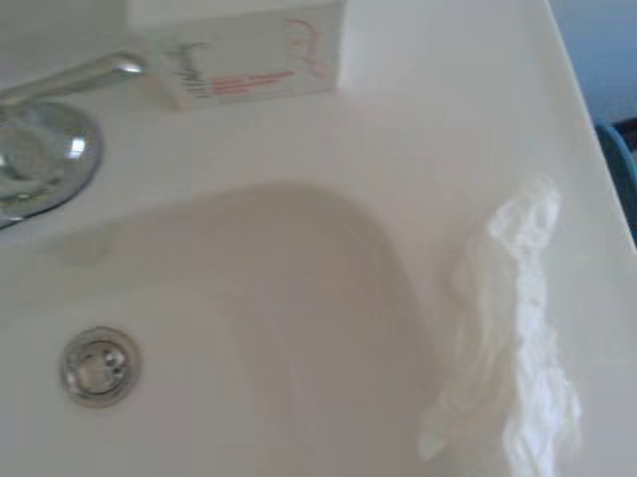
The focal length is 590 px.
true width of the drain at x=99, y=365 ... 5 cm.
